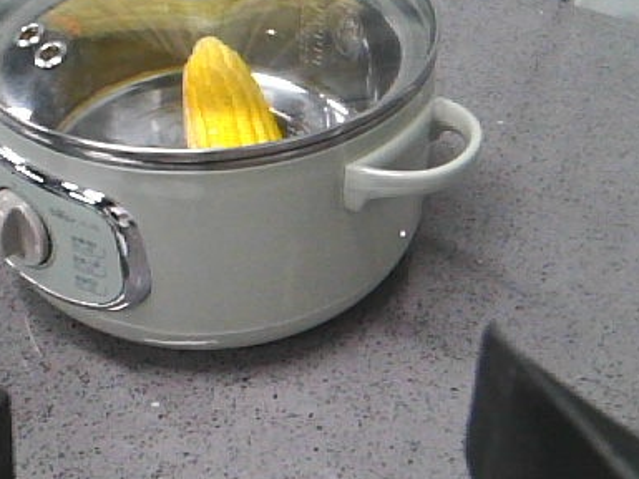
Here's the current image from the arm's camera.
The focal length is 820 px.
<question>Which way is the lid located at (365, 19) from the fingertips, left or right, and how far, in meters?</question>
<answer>0.076 m to the right</answer>
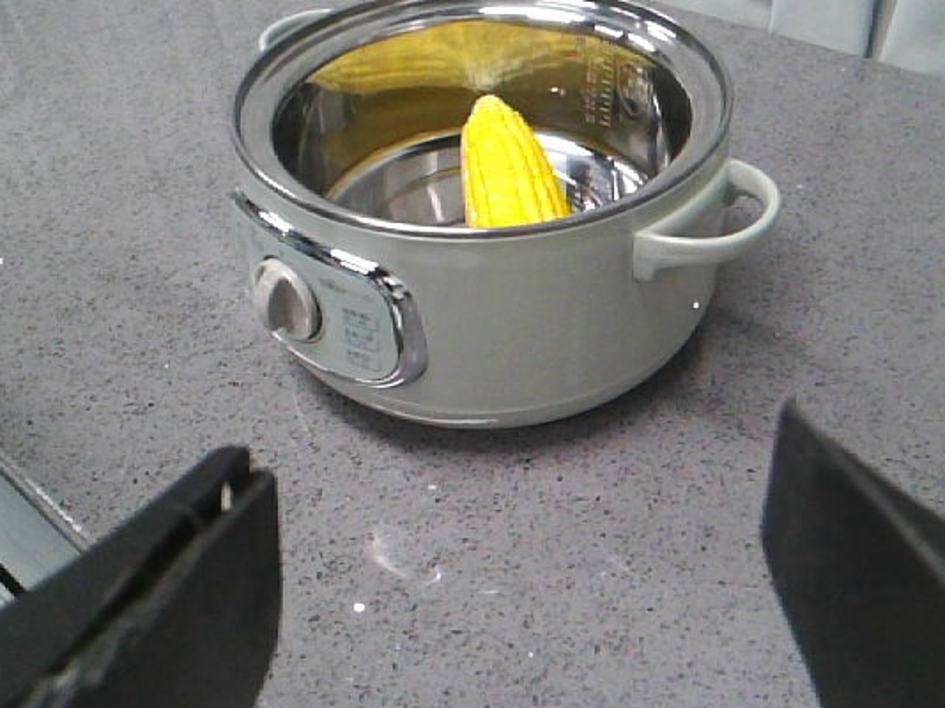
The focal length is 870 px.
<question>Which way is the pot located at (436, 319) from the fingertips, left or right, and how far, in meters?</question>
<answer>0.030 m to the left</answer>
